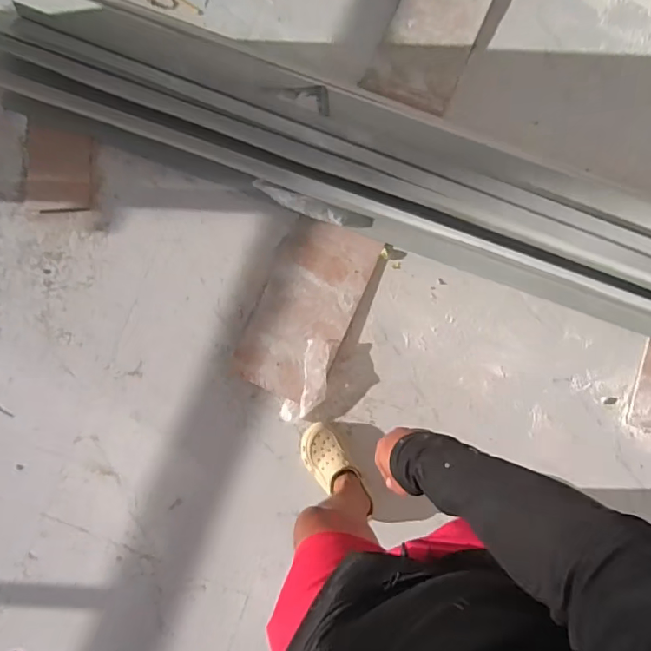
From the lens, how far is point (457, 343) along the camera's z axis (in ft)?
4.582

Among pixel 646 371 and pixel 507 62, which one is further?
pixel 507 62

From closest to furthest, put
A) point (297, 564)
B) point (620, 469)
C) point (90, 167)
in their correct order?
point (297, 564) → point (620, 469) → point (90, 167)

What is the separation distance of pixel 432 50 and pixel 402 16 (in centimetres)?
14.8

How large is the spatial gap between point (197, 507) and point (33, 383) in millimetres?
585

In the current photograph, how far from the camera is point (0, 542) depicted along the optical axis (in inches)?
55.81

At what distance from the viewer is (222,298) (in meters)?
1.435

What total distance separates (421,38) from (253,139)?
0.635 metres

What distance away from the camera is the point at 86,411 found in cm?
143.9

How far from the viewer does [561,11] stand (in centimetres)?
149.3

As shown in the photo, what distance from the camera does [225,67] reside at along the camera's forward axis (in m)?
1.360

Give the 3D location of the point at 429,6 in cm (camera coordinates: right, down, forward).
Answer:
(32.8, -100.8, 151.1)

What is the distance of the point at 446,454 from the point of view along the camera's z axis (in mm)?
506

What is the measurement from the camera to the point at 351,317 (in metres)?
1.408

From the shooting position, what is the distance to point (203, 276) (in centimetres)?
144.4

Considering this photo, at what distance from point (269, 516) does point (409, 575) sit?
3.260 feet

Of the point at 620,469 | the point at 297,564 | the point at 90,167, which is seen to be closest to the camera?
the point at 297,564

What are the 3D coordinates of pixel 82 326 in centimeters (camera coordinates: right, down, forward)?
(-70.1, 0.3, 146.8)

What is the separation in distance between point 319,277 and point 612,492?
1018 millimetres

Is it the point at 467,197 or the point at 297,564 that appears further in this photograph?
the point at 467,197

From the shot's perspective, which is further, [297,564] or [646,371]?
[646,371]

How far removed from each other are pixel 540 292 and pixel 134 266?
1.201 meters

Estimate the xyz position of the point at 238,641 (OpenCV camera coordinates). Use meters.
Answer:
(-0.232, 0.849, 1.348)
